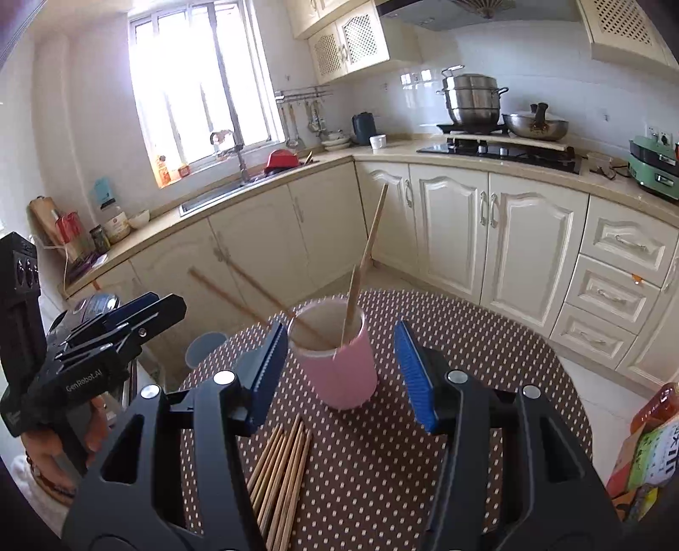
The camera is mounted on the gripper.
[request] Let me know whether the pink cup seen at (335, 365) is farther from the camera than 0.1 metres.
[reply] yep
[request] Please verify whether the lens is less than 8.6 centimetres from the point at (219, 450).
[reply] yep
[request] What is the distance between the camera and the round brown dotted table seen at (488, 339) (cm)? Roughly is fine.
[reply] about 31 centimetres
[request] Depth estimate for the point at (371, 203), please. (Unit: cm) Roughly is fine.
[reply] about 149 centimetres
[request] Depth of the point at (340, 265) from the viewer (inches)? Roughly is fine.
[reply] about 63 inches
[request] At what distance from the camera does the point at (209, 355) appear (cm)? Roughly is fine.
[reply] about 39 centimetres
